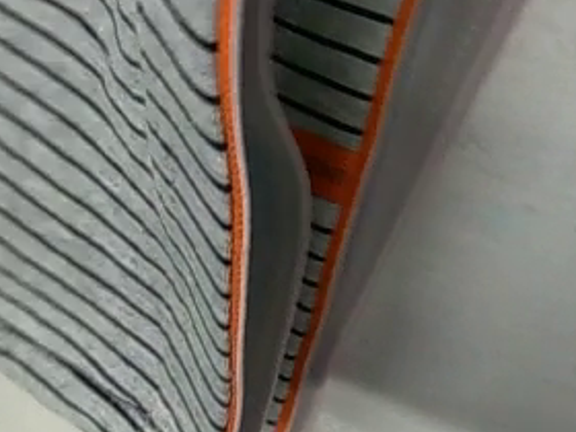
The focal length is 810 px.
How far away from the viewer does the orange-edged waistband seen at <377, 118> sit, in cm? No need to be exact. 13 centimeters.
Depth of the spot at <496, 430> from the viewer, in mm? 154 millimeters.
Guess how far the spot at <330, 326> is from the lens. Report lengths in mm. 163 millimeters.
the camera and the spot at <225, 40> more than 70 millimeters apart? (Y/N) Y.
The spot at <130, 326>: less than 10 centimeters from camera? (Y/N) N.
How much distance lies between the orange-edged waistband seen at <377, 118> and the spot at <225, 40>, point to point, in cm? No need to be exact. 3 centimeters.
